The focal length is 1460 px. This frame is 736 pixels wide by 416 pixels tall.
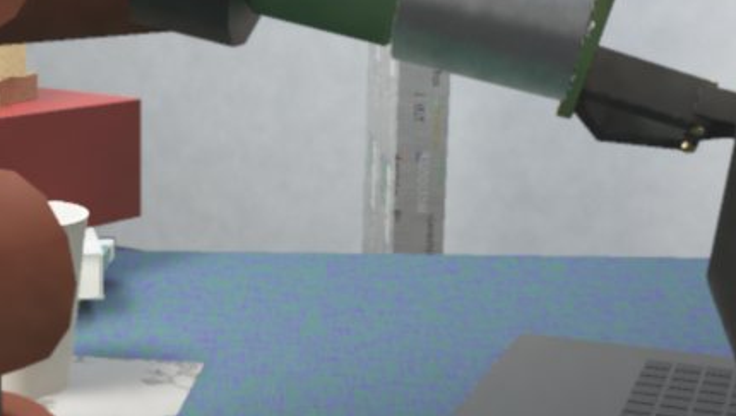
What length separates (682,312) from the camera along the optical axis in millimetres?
1144

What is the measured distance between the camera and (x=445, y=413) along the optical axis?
88.8cm

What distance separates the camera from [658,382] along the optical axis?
922mm

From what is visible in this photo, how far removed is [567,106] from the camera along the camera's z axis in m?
0.515

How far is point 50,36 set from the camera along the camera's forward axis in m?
0.460

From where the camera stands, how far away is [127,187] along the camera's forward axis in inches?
46.29
